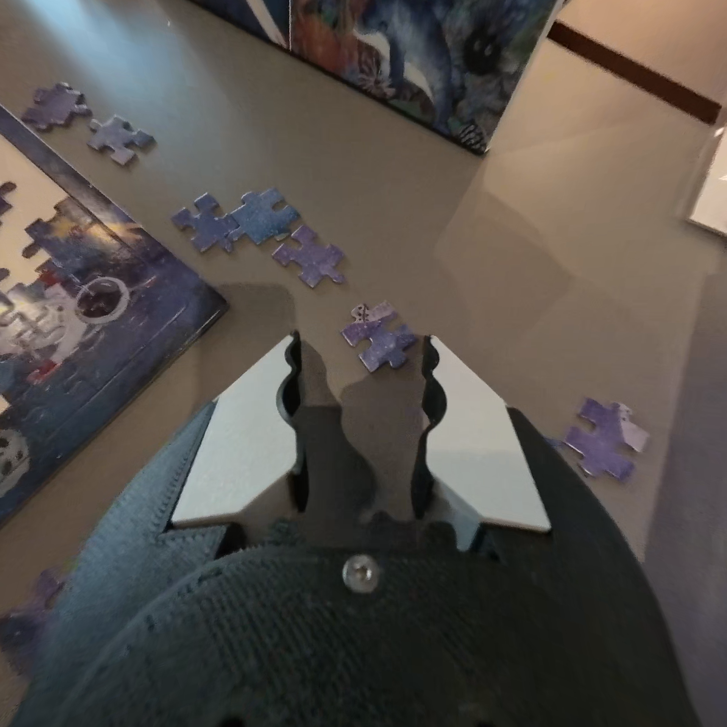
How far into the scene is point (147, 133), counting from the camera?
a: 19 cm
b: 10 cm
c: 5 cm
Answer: a
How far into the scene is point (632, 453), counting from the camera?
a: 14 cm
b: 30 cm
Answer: a
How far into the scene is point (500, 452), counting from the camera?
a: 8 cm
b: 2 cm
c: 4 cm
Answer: a
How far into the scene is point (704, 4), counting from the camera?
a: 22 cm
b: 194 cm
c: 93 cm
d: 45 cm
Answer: a
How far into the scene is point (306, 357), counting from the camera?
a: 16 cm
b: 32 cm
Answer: a
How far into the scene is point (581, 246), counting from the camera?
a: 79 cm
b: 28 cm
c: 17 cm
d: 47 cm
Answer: c
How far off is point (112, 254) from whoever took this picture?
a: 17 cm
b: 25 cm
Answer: a
